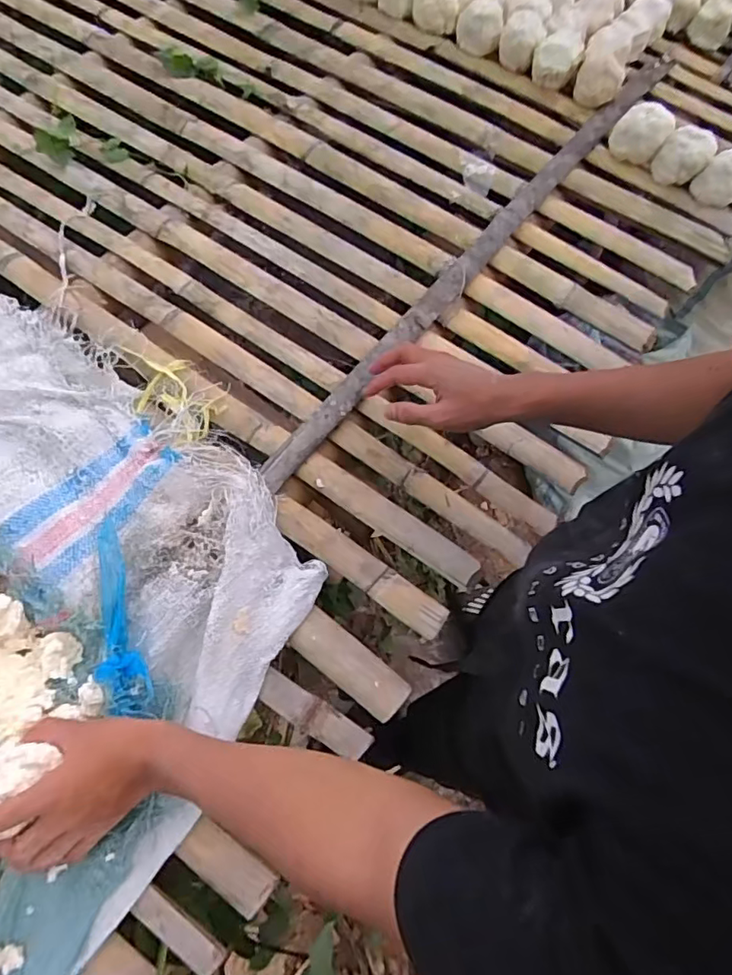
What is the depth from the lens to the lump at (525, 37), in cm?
92.6
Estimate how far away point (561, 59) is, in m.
0.879
